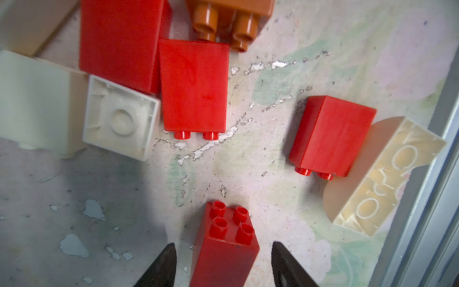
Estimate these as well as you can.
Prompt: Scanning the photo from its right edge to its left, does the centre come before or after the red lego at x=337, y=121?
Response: after

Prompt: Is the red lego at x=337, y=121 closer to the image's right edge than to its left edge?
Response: yes

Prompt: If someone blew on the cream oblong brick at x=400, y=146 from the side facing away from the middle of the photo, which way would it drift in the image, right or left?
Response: left

